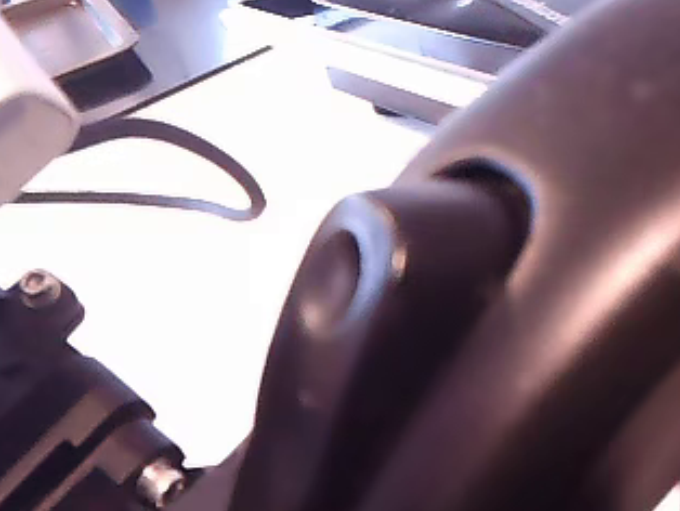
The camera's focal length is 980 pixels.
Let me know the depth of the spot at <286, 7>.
Approx. 24.7 inches
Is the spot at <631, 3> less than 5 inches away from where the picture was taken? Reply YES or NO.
YES
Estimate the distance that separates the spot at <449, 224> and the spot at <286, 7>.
Approx. 22.6 inches
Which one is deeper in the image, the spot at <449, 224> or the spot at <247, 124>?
The spot at <247, 124>
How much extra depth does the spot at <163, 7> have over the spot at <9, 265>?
Approx. 11.9 inches
